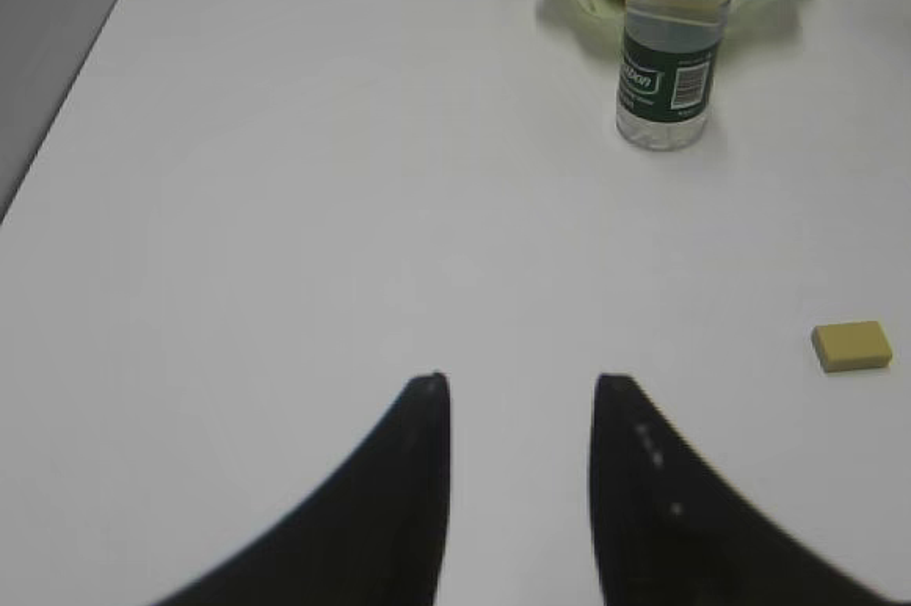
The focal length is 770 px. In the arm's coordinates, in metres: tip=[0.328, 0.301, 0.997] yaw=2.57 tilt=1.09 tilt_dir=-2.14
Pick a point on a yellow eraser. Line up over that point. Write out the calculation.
Yellow eraser: pixel (849, 345)
Spot straight below the gripper: below the picture
Offset right in the picture ≈ 0.167 m
Offset up in the picture ≈ 0.158 m
Picture right, in the arm's axes = (cos(yaw), sin(yaw)) = (cos(2.57), sin(2.57)) = (-0.841, 0.541)
Picture up, in the arm's axes = (-sin(yaw), cos(yaw)) = (-0.541, -0.841)
Move = offset right * picture right + offset up * picture up = 0.167 * (-0.841, 0.541) + 0.158 * (-0.541, -0.841) = (-0.226, -0.043) m
Target = tip + move = (0.328, 0.301) + (-0.226, -0.043) = (0.102, 0.258) m
Distance to move = sqrt((-0.226)^2 + (-0.043)^2) = 0.230 m
Lined up already (within 0.02 m)? 0.230 >= 0.02, so no
